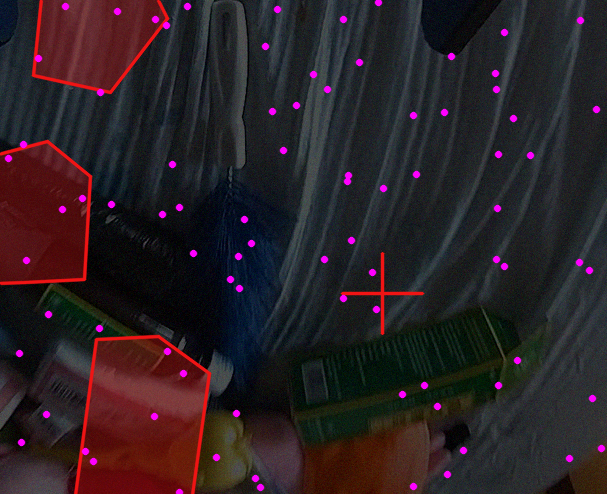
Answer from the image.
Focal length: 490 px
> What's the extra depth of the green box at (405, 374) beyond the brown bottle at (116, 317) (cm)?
5.6
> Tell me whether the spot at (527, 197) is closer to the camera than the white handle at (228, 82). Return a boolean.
false
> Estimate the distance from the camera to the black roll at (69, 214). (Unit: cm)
26.2
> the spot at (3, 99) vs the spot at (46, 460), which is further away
spot at (46, 460)
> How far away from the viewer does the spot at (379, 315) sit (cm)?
36.1
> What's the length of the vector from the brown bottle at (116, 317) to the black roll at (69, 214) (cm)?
7.2
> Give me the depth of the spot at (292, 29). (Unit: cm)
23.6
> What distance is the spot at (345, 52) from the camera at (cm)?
24.6
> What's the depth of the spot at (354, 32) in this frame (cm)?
24.0
